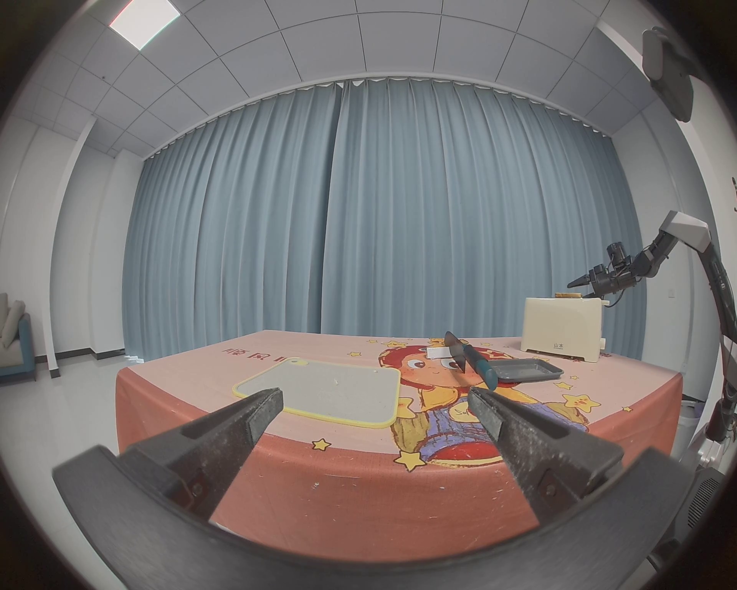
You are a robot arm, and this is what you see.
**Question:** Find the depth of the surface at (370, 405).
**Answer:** Close to 10 inches.

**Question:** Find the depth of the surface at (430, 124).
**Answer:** Close to 48 inches.

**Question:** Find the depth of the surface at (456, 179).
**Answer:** Close to 47 inches.

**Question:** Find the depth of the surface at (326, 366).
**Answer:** Close to 16 inches.

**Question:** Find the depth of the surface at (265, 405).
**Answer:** Close to 3 inches.

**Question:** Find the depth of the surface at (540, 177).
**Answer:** Close to 44 inches.

